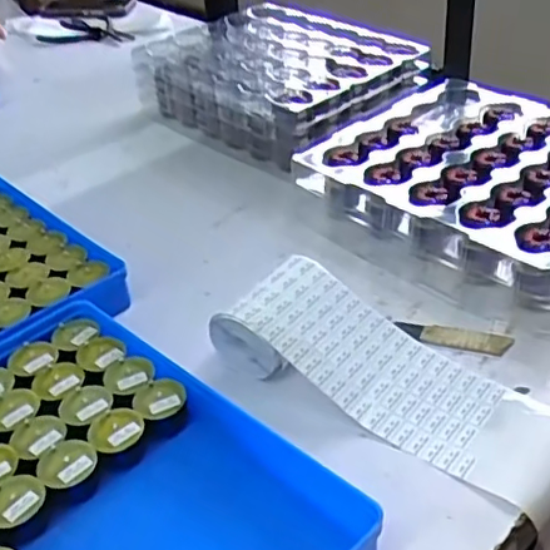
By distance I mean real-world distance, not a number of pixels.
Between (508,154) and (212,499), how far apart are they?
0.420 m

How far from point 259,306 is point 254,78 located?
42.6 cm

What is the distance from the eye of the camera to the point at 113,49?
118.9cm

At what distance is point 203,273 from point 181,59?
37.3 centimetres

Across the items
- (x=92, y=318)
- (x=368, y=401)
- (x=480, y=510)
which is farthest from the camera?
(x=92, y=318)

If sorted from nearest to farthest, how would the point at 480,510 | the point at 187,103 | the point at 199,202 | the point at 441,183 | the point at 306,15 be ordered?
the point at 480,510, the point at 441,183, the point at 199,202, the point at 187,103, the point at 306,15

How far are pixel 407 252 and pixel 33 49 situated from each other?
2.903ft

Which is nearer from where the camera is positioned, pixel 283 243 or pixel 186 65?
pixel 283 243

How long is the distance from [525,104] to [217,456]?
50.1 cm

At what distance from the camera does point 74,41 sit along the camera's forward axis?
1.216 m

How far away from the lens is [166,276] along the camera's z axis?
676 mm

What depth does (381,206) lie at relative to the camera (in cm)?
62.8

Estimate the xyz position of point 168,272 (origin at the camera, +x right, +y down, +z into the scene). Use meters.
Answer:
(-0.101, -0.002, 0.676)

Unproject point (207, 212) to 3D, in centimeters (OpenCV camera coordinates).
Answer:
(-7.0, -6.5, 73.7)

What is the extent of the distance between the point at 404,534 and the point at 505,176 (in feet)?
1.156

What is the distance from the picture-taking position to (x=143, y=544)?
415 millimetres

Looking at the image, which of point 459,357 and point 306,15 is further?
point 306,15

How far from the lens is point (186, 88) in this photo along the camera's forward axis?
85.8 centimetres

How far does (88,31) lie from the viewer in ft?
3.938

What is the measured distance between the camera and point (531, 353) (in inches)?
20.29

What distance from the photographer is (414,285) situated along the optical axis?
60.1 cm

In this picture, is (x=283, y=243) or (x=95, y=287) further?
(x=283, y=243)

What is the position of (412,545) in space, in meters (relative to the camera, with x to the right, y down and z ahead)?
(0.081, 0.159, 0.397)
